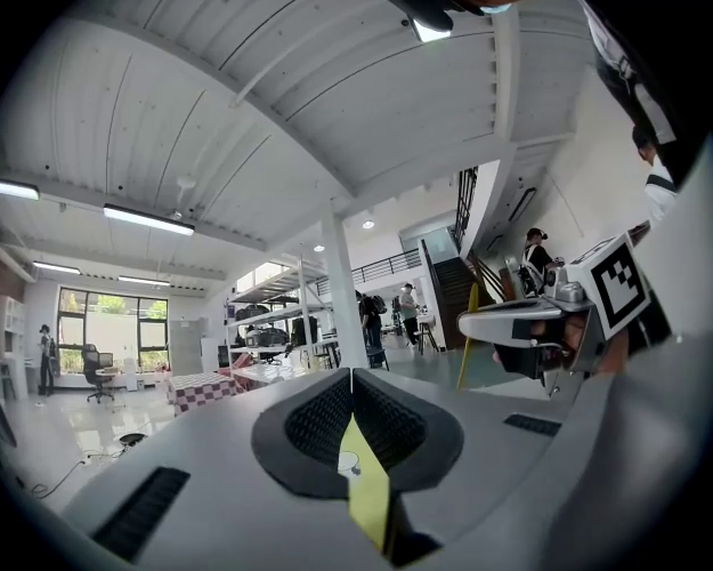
### what is distance between the spot at (507, 215) and the spot at (434, 292)
(Unit: m)
2.82

### How far does the spot at (450, 252) sit from the spot at (339, 259)? (Unit: m)
6.35

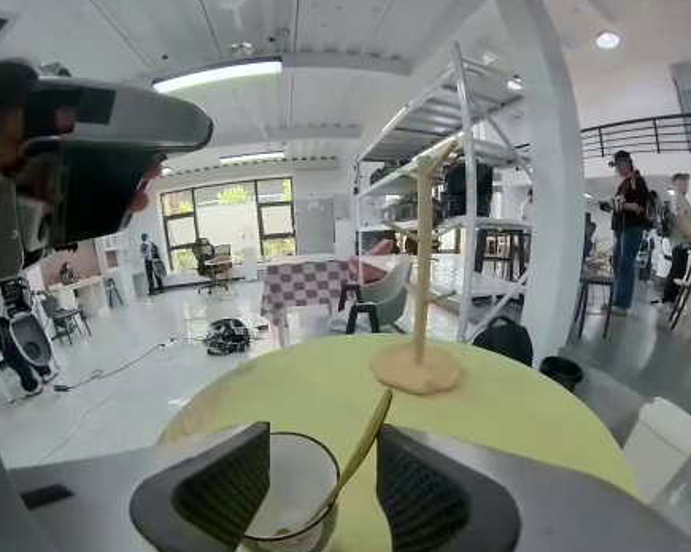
### what is distance between the round yellow-green table @ (496, 406) and the spot at (472, 248)
(Unit: m)
1.05

### How far does the spot at (259, 416) sit from the spot at (393, 110)? (Unit: m)
3.79

